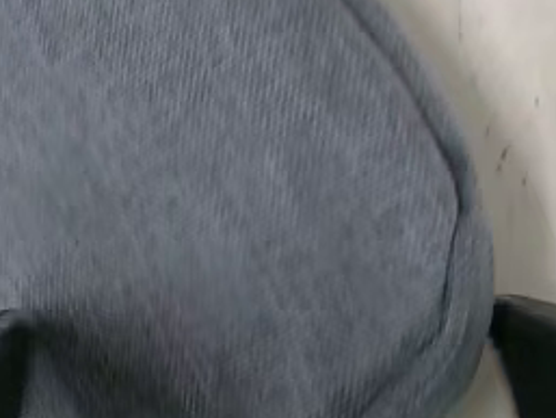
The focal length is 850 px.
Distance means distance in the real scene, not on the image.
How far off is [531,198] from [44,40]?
0.209ft

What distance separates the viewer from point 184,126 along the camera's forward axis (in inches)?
4.03

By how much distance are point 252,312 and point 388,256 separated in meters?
0.02

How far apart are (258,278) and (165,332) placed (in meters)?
0.01

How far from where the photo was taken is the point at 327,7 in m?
0.11

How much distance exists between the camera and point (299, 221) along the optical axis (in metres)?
0.10

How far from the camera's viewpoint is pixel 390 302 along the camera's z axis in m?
0.10

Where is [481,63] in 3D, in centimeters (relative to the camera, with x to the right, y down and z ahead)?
(2.6, -1.8, 11.3)

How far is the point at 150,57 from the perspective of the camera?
0.343ft

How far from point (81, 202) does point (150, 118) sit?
0.01 m

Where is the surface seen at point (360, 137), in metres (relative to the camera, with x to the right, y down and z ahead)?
(0.009, -0.008, 0.102)

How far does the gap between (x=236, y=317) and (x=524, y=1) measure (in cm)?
5.6

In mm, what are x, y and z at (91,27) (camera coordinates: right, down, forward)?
(-23, -23, 106)

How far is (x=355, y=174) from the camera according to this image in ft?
0.33

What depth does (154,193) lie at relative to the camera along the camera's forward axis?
0.10 meters

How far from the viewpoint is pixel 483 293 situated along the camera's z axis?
10.2 cm

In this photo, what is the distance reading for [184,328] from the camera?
0.10 metres

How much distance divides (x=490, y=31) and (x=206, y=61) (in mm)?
37
